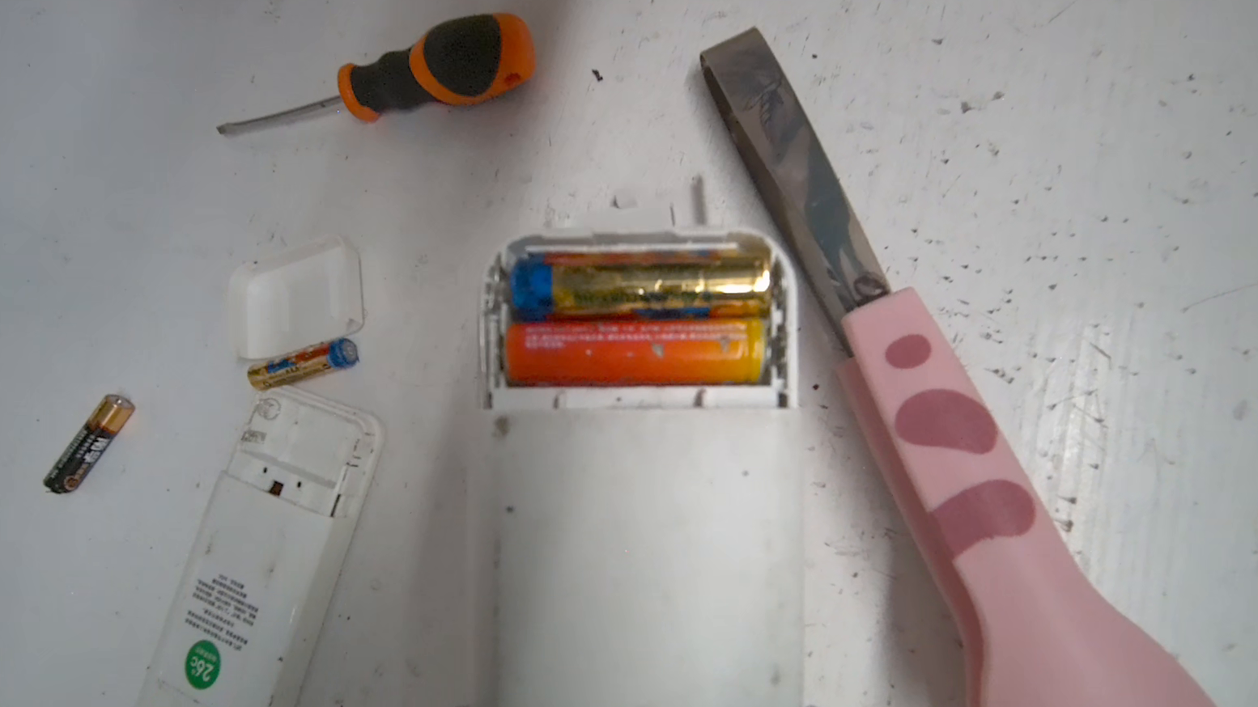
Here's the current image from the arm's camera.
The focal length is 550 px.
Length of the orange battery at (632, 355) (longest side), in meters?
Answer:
Roughly 0.043 m at its longest.
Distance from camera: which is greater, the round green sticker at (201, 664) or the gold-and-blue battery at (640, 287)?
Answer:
The round green sticker is deeper.
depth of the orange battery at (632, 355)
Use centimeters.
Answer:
Close to 8.9 cm.
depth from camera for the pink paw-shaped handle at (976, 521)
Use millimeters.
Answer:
Its depth is about 128 mm.
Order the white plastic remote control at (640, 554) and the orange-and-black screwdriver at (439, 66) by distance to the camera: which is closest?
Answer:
The white plastic remote control, I think.
